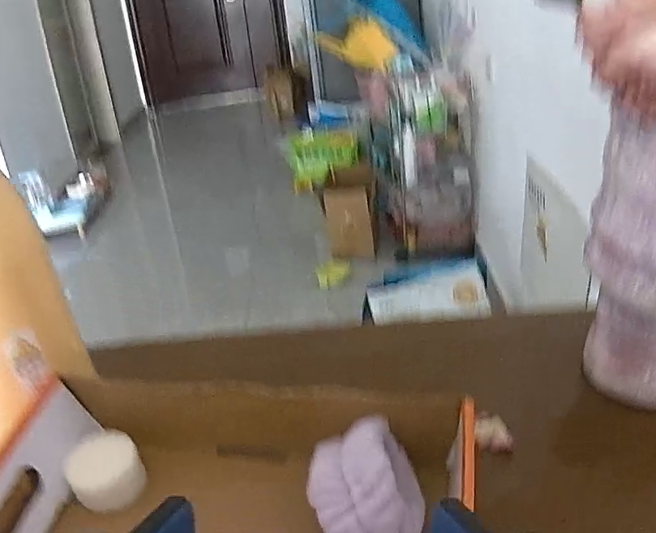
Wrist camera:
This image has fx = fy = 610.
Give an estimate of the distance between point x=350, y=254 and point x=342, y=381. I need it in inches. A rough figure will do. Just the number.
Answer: 66
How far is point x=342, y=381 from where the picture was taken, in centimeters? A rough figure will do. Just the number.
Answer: 53
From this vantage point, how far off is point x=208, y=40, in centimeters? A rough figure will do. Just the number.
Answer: 440
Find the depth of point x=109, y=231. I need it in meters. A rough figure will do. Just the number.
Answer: 2.83
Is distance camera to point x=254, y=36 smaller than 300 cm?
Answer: No
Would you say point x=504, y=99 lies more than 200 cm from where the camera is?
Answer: No
